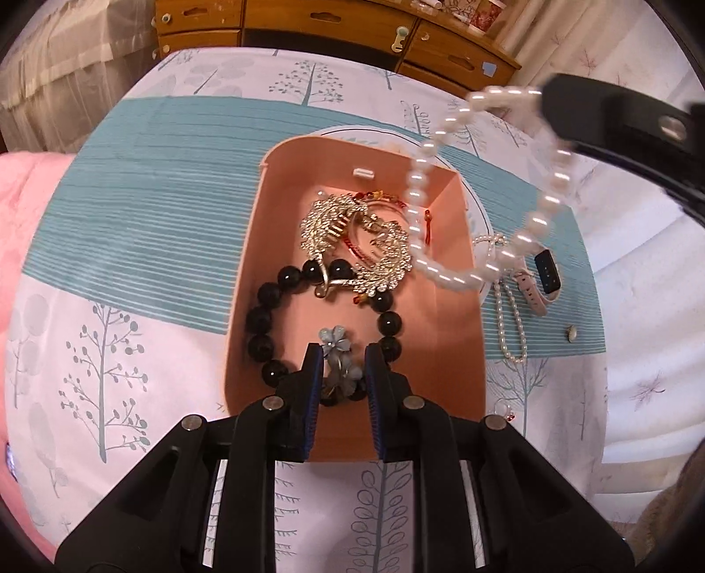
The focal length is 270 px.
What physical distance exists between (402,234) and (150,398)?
0.184 metres

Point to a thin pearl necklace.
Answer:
[506, 308]

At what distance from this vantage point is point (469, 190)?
0.231 m

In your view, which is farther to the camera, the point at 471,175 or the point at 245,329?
the point at 471,175

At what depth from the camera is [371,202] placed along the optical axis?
18.5 centimetres

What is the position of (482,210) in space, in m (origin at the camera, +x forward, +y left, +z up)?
(0.225, -0.128, 0.064)

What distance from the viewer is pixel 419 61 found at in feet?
1.846

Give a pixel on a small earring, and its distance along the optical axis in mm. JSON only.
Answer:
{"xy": [572, 333], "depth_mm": 199}

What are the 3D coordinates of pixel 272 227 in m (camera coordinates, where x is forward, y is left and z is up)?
(0.163, 0.045, 0.033)

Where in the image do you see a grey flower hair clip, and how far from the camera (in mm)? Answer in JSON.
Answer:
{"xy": [336, 352], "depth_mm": 139}

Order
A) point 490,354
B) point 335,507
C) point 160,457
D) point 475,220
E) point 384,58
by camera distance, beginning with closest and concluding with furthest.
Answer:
point 160,457, point 335,507, point 490,354, point 475,220, point 384,58

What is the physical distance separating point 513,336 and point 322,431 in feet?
0.525

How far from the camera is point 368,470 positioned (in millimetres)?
126

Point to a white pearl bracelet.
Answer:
[476,194]

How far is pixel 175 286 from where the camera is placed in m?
0.137

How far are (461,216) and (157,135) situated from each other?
0.835 ft

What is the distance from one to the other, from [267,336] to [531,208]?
307mm

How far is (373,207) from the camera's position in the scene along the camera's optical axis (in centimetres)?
18.9

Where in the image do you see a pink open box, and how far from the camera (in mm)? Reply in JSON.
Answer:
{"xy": [282, 246], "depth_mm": 161}

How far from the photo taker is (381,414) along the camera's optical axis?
0.076 meters

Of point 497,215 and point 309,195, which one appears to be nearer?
point 309,195

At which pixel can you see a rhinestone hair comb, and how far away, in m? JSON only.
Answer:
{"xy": [357, 246], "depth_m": 0.171}

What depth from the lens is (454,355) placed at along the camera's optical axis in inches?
5.60
